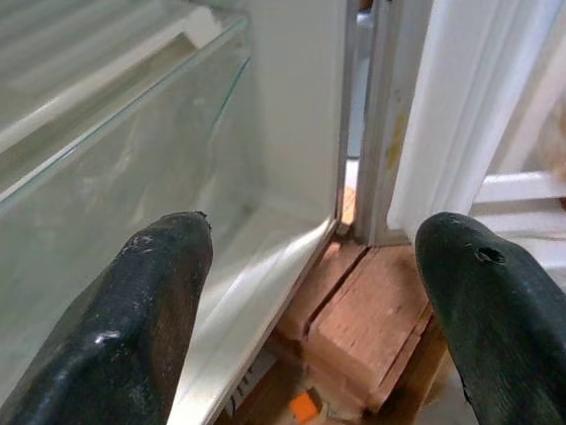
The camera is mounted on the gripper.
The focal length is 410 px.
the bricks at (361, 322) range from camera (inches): 17
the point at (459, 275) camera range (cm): 8
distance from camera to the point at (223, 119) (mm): 358
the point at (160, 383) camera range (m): 0.07
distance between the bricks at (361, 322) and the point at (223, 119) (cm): 25
